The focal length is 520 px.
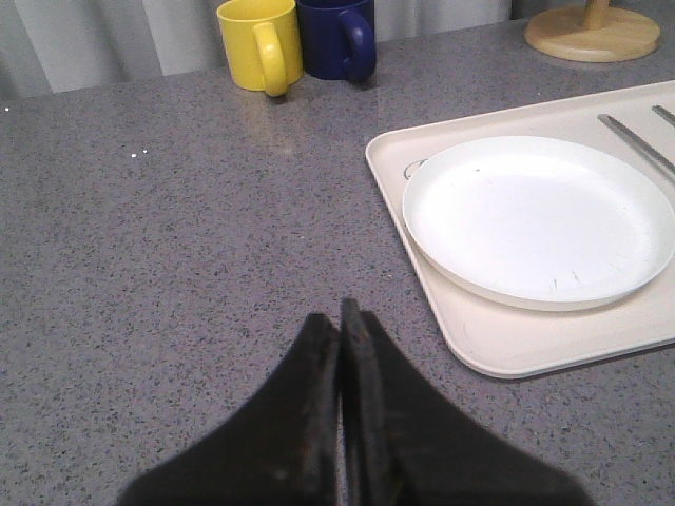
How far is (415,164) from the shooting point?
462 mm

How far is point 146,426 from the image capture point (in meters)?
0.293

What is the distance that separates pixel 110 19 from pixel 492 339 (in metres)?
0.583

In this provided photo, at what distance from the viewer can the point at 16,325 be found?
1.177 feet

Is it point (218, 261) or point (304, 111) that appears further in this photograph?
point (304, 111)

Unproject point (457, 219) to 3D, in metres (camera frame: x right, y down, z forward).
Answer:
(0.092, -0.008, 0.399)

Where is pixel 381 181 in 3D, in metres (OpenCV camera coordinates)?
(0.036, -0.040, 0.429)

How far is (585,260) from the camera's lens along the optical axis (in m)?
0.354

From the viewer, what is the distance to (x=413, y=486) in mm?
57

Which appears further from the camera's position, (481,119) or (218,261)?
(481,119)

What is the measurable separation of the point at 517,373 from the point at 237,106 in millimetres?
417

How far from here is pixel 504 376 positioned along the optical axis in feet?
0.959

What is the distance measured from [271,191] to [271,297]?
0.412ft

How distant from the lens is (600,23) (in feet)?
2.013

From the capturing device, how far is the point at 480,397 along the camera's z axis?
0.949 ft

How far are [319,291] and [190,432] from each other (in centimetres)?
12.0

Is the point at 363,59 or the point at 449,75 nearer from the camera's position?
the point at 363,59

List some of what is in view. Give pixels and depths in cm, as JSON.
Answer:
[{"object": "tray", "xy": [505, 343], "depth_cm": 31.4}]
